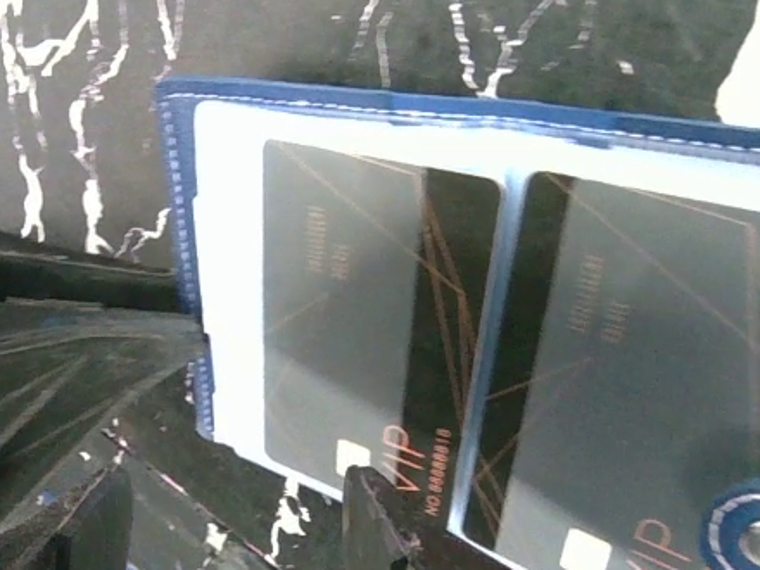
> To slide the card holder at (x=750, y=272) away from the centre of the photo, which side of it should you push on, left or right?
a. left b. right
a
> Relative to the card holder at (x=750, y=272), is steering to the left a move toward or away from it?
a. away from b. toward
a
